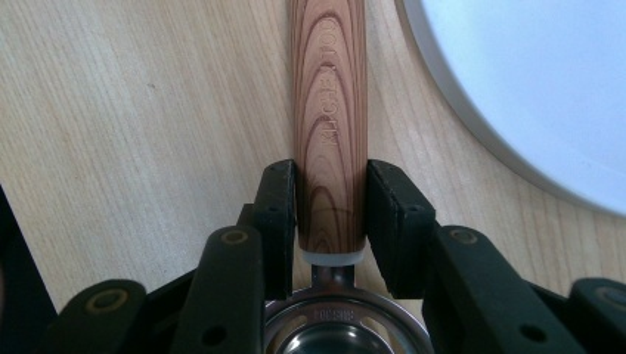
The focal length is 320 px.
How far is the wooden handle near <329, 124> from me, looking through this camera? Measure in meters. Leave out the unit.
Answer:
0.088
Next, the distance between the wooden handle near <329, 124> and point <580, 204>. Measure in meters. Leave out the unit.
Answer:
0.092
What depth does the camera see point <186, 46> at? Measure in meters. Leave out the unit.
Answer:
0.107
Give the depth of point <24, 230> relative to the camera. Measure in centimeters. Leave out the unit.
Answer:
11.5
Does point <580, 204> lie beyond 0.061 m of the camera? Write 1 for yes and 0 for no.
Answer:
1
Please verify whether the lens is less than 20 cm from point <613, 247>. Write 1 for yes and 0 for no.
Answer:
1
